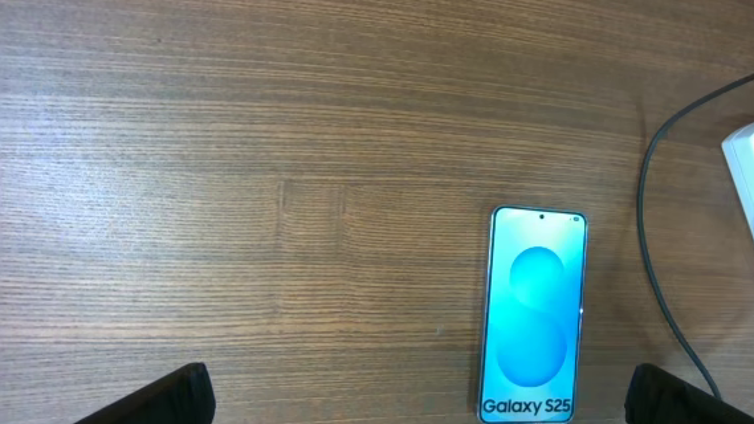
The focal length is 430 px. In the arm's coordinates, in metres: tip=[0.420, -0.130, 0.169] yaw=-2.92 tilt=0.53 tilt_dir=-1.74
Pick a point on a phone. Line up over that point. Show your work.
Phone: at (537, 237)
Spot straight below the gripper: (359, 296)
Error right in the image ≈ 0.118 m
Error up in the image ≈ 0.039 m
Image right, in the arm's axes = (cos(yaw), sin(yaw)) = (cos(-2.92), sin(-2.92)) = (-0.976, -0.220)
Image up, in the arm's axes = (-sin(yaw), cos(yaw)) = (0.220, -0.976)
Move = error right × image right + error up × image up = 0.118 × (-0.976, -0.220) + 0.039 × (0.220, -0.976) = (-0.107, -0.064) m
Target = tip + move = (0.420, -0.130) + (-0.107, -0.064) = (0.313, -0.194) m
Distance to move = √((-0.107)² + (-0.064)²) = 0.125 m
Lined up already (within 0.02 m)? 0.125 ≥ 0.02, so no
